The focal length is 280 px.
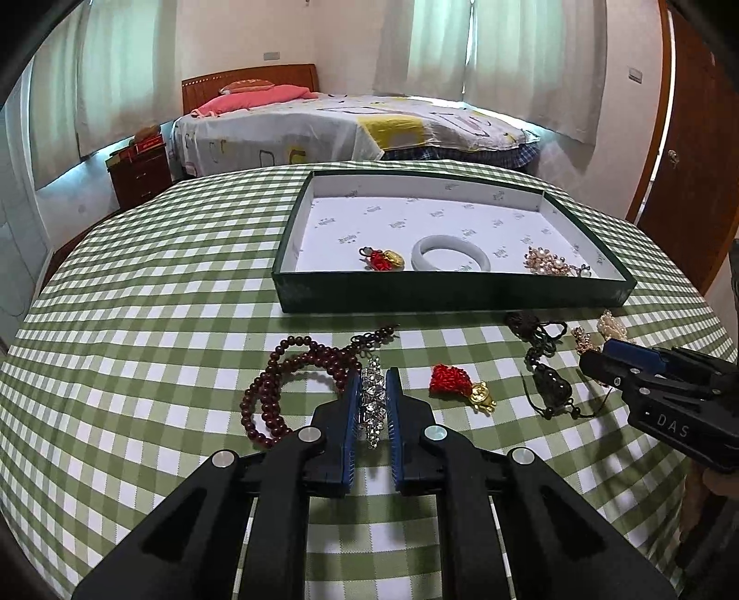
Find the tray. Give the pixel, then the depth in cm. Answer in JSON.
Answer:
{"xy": [452, 291], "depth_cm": 18.2}

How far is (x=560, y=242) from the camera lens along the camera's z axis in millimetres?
295

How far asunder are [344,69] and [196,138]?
1614 mm

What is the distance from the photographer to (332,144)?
0.58 meters

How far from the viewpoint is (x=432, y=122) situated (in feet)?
2.16

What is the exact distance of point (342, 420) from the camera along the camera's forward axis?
8.2 cm

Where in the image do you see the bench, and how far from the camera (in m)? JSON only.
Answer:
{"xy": [138, 277], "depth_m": 0.212}

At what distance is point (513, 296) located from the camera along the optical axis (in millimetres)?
191

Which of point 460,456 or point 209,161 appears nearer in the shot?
point 460,456

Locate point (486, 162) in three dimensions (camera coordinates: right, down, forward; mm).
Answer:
(458, -595, 974)

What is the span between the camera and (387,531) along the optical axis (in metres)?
0.10

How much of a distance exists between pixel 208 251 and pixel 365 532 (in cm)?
27.0

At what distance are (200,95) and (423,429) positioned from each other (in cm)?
261.3

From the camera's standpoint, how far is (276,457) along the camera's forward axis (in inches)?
2.45

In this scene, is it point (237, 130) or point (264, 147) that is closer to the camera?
point (264, 147)

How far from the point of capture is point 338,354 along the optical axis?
0.16 metres

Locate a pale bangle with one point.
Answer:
[450,255]

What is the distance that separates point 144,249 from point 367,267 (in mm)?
272

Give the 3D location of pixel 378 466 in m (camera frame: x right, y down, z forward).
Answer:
(0.003, 0.076, 0.121)

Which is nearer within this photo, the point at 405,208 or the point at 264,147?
the point at 405,208
